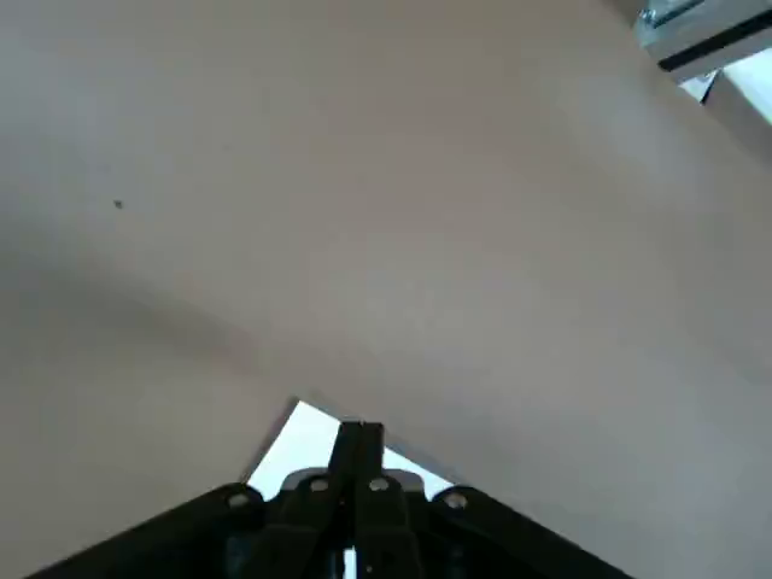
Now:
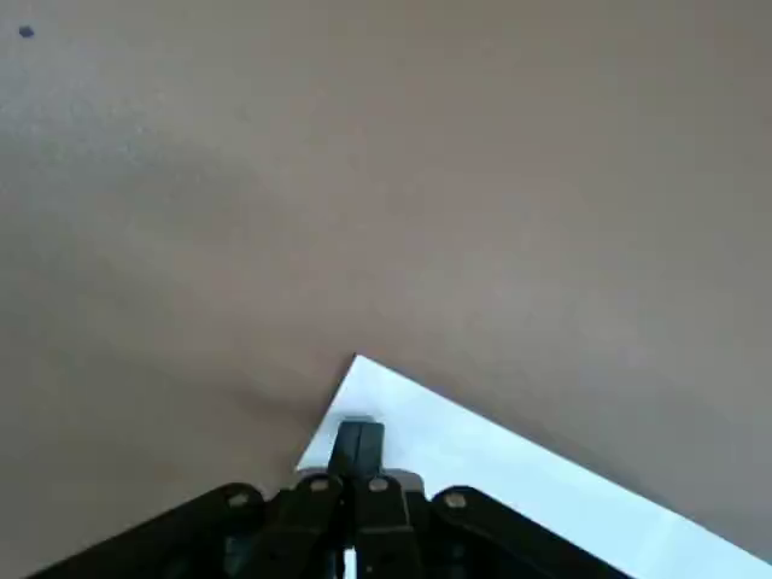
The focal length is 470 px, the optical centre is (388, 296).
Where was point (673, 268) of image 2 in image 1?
[497, 352]
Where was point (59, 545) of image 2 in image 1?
[111, 504]
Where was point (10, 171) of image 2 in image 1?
[103, 281]
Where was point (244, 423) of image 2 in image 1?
[229, 435]
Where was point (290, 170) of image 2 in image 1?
[269, 286]
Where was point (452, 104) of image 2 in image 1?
[369, 251]
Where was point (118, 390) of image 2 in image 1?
[155, 412]
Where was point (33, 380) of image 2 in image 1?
[104, 404]
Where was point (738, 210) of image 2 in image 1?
[539, 319]
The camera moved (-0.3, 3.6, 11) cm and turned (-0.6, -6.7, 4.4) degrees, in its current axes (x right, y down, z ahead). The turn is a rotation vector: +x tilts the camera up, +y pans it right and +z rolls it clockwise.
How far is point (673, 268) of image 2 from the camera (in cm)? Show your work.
In image 1: (497, 352)
Lens distortion: small
With the camera's turn undone = (497, 352) rotated by (0.6, 6.7, -4.4) degrees = (561, 338)
Parallax in x = 561 - 673 = -112 px
Pixels from centre = 561 - 388 = 173 px
Depth = (focal length * move right - pixels from centre * move ahead) / parallax = (470 * (-0.3) - 173 * 11) / (-112) = (-141 - 1903) / (-112) = -2044 / (-112) = 18.2 cm
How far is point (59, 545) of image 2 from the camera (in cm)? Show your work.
In image 1: (111, 504)
Lens distortion: small
With the camera's turn undone = (111, 504) rotated by (0.6, 6.7, -4.4) degrees = (197, 504)
Parallax in x = 197 - 59 = 138 px
Pixels from centre = 197 - 388 = -191 px
Depth = (focal length * move right - pixels from centre * move ahead) / parallax = (470 * (-0.3) - (-191) * 11) / 138 = (-141 - (-2101)) / 138 = 1960 / 138 = 14.2 cm
